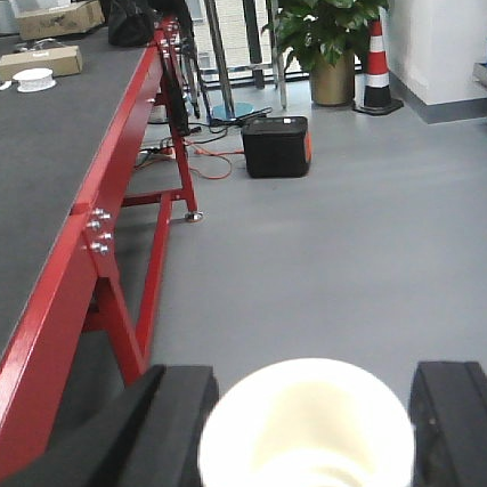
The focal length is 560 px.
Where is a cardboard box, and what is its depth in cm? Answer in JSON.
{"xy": [81, 17], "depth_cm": 207.5}
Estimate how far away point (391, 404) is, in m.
0.111
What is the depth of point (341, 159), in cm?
282.8
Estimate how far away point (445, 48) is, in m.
2.943
